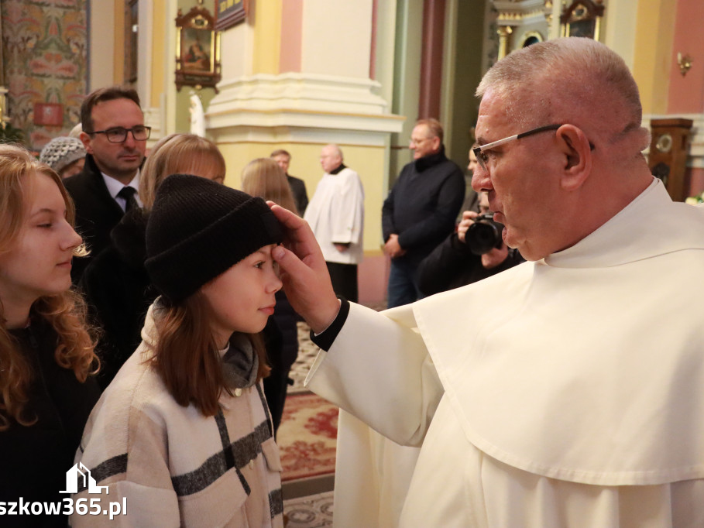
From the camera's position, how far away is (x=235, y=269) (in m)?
1.48

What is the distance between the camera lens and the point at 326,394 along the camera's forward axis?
1.71m

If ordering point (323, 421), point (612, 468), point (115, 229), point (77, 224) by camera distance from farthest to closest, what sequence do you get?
point (323, 421) > point (77, 224) > point (115, 229) > point (612, 468)

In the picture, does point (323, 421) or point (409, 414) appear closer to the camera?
point (409, 414)

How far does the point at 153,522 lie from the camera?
1.31 metres

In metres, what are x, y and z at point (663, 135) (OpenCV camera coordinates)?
(3.20, -1.32, 7.26)

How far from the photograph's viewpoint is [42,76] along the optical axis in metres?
13.2

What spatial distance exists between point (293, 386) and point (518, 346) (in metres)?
3.78

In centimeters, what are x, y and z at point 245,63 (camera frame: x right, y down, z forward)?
(-117, -219, 774)

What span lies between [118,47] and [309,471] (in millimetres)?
12249

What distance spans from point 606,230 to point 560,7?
748cm

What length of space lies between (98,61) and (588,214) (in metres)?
14.1

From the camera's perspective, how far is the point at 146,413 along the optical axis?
1.36 meters

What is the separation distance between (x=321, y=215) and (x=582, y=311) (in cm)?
473

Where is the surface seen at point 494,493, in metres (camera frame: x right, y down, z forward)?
(0.26, 0.42, 1.31)

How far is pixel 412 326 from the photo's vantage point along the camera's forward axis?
1876 mm

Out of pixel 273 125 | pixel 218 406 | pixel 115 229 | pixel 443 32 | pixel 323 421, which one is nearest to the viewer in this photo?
pixel 218 406

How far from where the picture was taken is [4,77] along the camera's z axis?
12.8 meters

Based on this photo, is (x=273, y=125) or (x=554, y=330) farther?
(x=273, y=125)

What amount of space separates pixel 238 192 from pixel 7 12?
13.6 m

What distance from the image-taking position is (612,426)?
4.04ft

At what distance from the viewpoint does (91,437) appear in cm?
137
